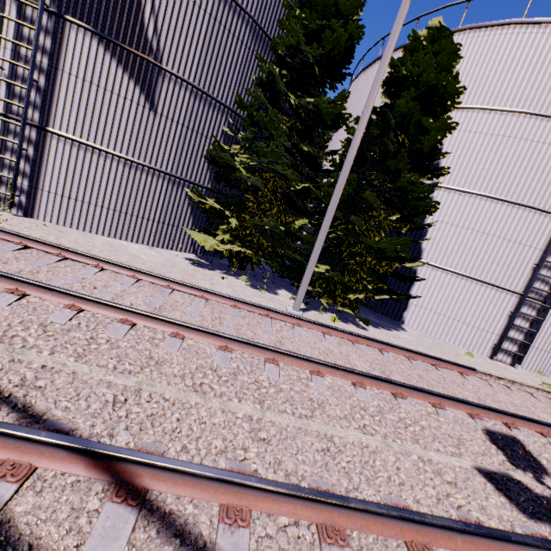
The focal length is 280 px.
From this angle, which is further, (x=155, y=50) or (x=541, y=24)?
(x=541, y=24)

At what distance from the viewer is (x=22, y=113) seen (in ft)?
26.1

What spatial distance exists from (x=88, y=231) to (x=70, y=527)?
982 centimetres

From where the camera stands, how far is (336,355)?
18.9ft

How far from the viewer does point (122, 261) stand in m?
7.67

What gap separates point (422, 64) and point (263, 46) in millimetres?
5879

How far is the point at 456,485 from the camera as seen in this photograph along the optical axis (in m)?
3.25

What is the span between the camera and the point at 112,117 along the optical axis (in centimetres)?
880

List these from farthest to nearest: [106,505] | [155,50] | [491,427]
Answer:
1. [155,50]
2. [491,427]
3. [106,505]

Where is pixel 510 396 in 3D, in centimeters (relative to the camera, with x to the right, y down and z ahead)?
(590, 303, 690)

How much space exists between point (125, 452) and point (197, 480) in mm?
582

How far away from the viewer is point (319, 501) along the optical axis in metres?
2.19

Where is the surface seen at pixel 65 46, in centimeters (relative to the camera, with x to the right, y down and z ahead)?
(-610, -665, 802)

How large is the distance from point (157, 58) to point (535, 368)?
707 inches

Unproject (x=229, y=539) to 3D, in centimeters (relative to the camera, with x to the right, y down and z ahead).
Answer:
(-32, 181, 189)

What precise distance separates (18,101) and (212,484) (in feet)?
37.5

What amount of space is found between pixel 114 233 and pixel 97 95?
430 centimetres

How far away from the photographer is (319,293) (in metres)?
9.88

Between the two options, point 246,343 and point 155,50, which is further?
point 155,50

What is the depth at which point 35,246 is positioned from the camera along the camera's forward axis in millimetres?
5887

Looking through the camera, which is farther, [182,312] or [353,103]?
[353,103]

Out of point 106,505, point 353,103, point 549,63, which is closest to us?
point 106,505

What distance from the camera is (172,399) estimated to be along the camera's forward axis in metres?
3.18
